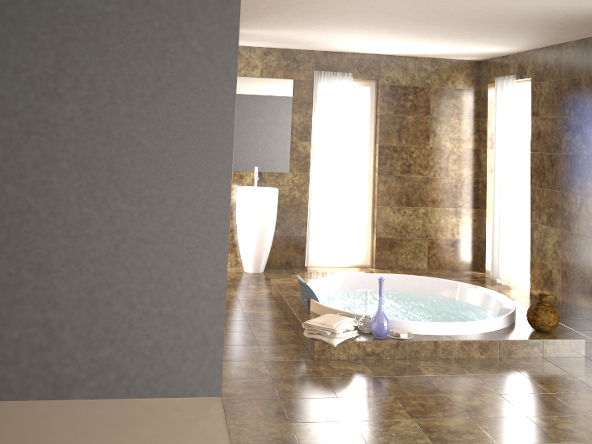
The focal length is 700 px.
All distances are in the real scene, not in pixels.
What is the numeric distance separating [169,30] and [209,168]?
2.79ft

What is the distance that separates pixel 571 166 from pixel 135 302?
14.3 feet

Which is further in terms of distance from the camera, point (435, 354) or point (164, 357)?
point (435, 354)

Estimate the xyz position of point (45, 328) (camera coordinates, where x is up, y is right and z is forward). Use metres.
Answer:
(-0.57, -1.39, 4.09)

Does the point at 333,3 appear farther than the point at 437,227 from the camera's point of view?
No

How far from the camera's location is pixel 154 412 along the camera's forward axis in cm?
405

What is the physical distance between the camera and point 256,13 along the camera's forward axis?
5600mm

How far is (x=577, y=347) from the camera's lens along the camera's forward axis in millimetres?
5397

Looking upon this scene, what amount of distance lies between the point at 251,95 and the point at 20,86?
4211mm

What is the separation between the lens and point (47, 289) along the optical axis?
4.06 metres

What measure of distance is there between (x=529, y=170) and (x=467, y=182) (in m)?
0.73

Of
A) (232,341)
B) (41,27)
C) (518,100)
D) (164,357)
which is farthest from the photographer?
(518,100)

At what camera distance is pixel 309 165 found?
26.7ft

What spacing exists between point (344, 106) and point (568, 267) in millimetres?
2916

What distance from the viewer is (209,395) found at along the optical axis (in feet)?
14.1

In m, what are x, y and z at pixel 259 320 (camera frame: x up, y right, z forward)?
(-0.77, -0.30, 5.97)

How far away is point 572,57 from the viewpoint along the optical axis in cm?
645

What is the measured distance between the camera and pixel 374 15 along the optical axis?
5.50 metres

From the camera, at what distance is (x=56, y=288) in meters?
4.07

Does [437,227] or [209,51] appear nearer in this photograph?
[209,51]

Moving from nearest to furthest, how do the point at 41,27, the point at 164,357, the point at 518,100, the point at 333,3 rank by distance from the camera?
1. the point at 41,27
2. the point at 164,357
3. the point at 333,3
4. the point at 518,100

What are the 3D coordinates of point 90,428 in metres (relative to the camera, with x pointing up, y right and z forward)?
(-1.00, -1.03, 3.82)

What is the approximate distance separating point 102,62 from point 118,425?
1.92 metres
